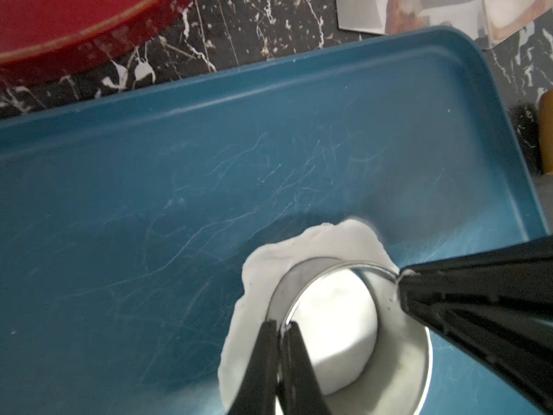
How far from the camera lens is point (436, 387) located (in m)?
0.15

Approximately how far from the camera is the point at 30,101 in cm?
12.3

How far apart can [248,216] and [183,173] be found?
0.140ft

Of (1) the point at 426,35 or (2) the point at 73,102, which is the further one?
(1) the point at 426,35

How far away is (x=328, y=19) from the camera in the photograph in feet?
0.54

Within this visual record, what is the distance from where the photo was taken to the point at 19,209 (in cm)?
11.3

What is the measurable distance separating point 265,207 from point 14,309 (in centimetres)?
12.6

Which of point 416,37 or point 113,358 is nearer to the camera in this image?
point 113,358

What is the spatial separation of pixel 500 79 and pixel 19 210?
34.4cm

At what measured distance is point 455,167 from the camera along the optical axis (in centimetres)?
17.2

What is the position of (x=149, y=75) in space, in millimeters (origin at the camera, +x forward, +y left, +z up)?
(137, 74, 72)

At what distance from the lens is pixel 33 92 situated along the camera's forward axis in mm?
123

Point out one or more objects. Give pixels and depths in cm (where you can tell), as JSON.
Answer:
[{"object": "dough", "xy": [337, 240], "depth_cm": 12.3}, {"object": "would-be dumpling wrapper", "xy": [337, 334], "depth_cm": 12.9}, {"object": "steel ring cutter", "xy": [387, 298]}, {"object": "blue tray", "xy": [208, 180], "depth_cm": 13.2}]

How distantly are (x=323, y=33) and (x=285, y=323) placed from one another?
0.18 metres

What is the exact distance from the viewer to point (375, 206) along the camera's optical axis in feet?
0.51

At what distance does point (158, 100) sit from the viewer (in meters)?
0.12

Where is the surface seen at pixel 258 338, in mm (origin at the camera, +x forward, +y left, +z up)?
(81, 6, -42)
